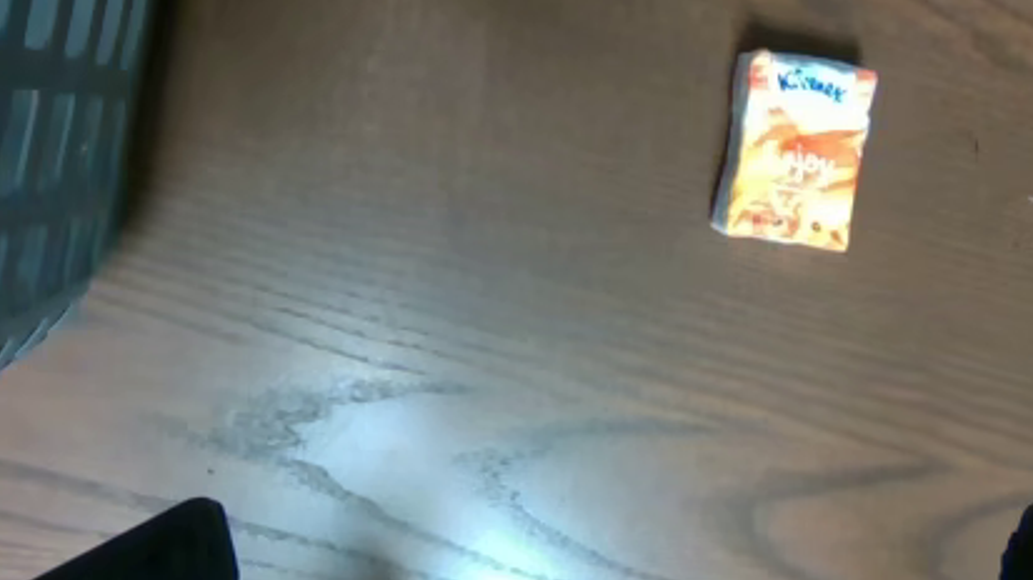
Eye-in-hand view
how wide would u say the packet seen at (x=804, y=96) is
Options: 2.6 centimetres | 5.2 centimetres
5.2 centimetres
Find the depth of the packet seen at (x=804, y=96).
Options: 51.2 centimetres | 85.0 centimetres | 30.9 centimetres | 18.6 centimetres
30.9 centimetres
